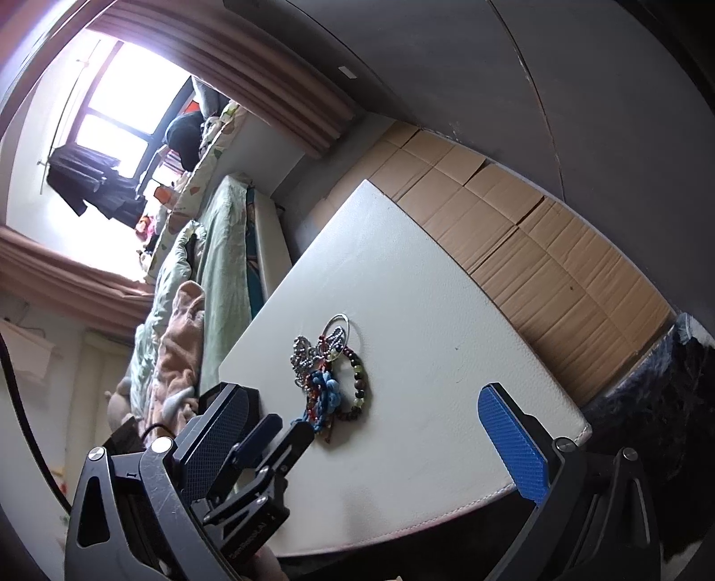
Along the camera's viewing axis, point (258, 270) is 914 mm out.
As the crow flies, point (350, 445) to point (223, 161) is 1750 mm.
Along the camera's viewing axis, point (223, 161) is 1365 mm out.
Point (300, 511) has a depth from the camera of 233 mm.
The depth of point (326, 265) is 335 mm.
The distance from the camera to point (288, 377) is 320 mm.
